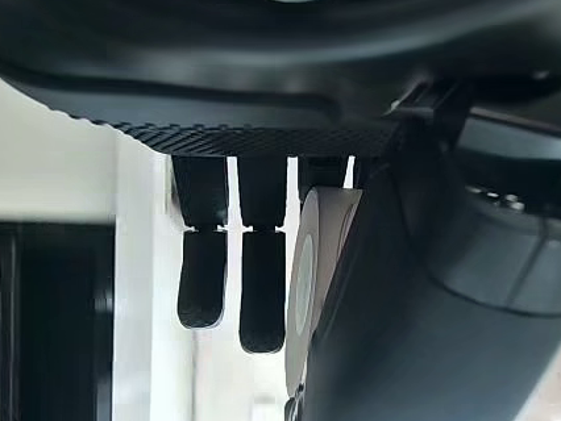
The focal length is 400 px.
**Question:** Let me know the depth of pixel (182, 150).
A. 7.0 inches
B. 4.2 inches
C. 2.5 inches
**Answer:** B

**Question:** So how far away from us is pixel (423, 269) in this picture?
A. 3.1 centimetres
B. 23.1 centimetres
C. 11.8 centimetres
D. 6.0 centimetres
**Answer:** D

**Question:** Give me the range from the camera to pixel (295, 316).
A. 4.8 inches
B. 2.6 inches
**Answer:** A

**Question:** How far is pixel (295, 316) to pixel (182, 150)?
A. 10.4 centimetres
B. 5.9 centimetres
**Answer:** B

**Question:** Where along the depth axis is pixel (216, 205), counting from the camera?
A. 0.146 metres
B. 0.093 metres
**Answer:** A

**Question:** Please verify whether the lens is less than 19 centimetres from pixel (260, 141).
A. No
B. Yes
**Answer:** B

